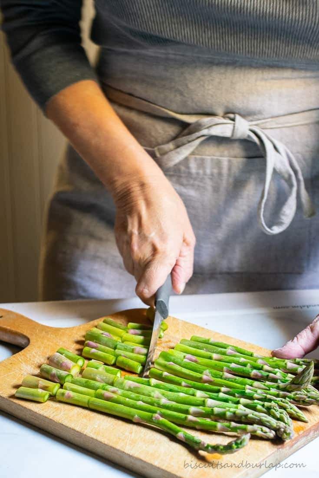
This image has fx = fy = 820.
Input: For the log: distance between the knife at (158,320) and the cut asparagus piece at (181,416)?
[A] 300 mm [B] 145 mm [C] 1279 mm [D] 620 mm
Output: B
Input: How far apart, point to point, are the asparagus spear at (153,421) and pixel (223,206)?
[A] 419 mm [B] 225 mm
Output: A
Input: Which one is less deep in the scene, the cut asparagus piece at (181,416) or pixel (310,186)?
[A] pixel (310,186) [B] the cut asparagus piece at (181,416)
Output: B
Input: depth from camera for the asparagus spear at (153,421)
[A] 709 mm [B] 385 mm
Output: A
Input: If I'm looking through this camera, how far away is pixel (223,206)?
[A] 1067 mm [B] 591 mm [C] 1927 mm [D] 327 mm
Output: A
